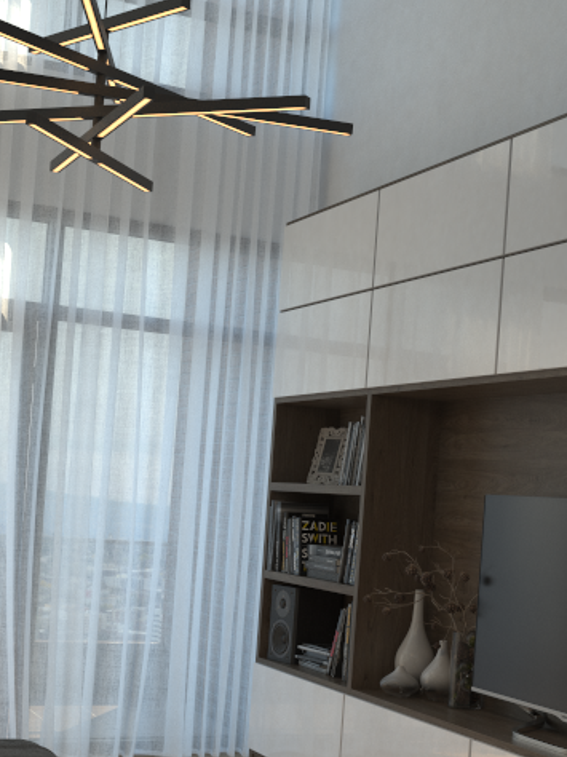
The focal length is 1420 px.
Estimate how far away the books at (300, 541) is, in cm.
626.9
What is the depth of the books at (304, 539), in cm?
617.1
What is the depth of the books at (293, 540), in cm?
635.0
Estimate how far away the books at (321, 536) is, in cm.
611.2
